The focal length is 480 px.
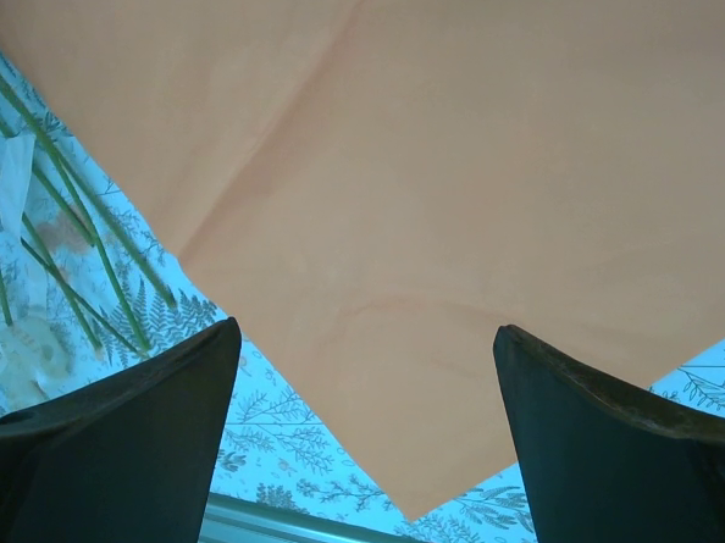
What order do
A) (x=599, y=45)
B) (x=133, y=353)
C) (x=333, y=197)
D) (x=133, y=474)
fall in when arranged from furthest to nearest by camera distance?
(x=133, y=353), (x=333, y=197), (x=599, y=45), (x=133, y=474)

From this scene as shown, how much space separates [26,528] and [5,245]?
1.728 ft

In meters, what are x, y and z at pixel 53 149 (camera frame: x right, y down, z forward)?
(-0.269, -0.106, 0.418)

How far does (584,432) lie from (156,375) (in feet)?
0.276

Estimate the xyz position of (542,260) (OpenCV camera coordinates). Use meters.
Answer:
(0.105, -0.006, 0.278)

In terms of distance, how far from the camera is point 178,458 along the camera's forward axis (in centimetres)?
10.5

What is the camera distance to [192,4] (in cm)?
32.8

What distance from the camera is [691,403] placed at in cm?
26.4

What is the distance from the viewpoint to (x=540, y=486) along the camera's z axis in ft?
0.358

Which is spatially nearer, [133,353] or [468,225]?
[468,225]

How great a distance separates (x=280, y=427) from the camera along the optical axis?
1.295 ft

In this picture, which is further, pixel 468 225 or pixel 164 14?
pixel 164 14

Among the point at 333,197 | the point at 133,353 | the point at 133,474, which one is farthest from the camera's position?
the point at 133,353

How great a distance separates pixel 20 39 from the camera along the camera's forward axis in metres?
0.402

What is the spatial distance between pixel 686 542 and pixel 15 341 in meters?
0.608

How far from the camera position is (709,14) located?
0.220 m

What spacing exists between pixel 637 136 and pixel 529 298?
0.345 feet

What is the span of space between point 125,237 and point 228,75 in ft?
0.568

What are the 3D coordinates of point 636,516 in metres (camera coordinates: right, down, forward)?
(0.041, 0.036, 0.070)

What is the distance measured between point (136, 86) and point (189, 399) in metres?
0.334

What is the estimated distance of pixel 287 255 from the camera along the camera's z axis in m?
0.348

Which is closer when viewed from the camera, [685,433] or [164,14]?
[685,433]

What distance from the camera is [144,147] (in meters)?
0.377
